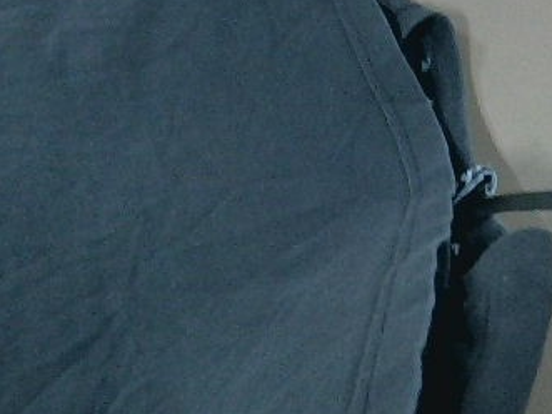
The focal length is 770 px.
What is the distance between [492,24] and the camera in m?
0.365

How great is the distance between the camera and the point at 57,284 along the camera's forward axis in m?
0.388

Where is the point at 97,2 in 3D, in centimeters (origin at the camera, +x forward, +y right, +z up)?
(44.9, -10.2, 11.7)

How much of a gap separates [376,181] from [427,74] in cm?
6.1

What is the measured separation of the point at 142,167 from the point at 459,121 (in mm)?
157

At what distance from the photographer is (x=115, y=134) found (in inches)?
15.89

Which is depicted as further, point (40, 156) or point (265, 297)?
point (40, 156)

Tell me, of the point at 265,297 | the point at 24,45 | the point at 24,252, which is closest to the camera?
the point at 265,297

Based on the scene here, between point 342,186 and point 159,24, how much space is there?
149 millimetres

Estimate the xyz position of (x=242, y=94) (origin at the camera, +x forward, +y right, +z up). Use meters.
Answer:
(0.382, -0.016, 0.056)

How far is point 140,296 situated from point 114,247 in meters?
0.031

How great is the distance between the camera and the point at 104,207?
0.392 m

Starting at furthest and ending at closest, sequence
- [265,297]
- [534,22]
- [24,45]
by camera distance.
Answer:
[24,45], [534,22], [265,297]

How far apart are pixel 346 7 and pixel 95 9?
15.2 centimetres

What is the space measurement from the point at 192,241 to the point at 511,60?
17.1cm

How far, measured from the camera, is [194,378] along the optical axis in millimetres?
335

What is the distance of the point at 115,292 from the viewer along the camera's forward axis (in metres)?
0.372

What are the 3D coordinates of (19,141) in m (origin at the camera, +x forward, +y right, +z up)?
(0.429, -0.140, 0.036)

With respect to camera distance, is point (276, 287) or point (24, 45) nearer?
point (276, 287)

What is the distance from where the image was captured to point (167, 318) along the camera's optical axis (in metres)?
0.355

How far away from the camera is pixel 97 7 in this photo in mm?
446

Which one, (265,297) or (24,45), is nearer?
(265,297)

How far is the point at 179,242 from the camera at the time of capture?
1.198 ft
